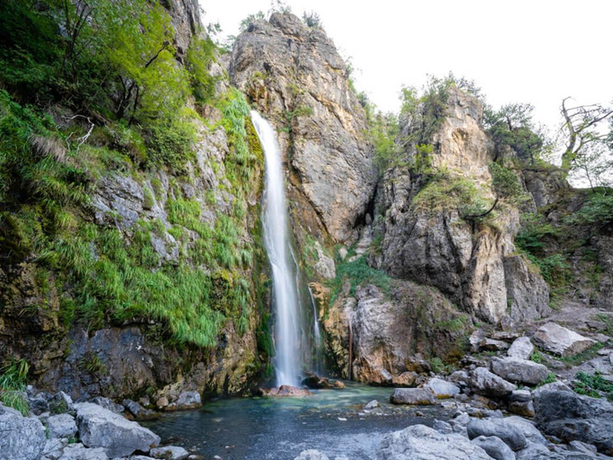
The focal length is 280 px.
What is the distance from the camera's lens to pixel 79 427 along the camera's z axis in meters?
3.98

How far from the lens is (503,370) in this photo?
28.9ft

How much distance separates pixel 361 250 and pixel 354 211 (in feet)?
9.54

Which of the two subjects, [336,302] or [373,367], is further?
[336,302]

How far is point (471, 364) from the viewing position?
10.2 meters

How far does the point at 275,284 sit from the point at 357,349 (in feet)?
15.4

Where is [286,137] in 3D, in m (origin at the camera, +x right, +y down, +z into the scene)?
(-1.29, -6.16, 18.51)

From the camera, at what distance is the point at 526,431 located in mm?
5396

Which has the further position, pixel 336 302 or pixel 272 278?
pixel 336 302

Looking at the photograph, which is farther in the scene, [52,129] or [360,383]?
[360,383]

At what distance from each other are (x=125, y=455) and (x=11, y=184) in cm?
477

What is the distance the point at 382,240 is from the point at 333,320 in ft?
20.4

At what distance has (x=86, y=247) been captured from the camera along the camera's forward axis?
5672 mm

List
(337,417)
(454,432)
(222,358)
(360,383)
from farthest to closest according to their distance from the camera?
1. (360,383)
2. (222,358)
3. (337,417)
4. (454,432)

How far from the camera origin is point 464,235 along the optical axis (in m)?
13.5

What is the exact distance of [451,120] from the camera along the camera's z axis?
19267 mm

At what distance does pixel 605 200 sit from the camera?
48.5ft

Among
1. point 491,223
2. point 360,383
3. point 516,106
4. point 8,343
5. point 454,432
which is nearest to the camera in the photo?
point 8,343

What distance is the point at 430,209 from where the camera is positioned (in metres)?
14.7

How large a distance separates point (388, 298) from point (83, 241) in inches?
463

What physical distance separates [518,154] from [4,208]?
27.6 meters

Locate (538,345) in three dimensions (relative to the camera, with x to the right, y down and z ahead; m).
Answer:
(8.90, 4.43, 10.54)

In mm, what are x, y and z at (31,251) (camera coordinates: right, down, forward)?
(-4582, 354, 4721)
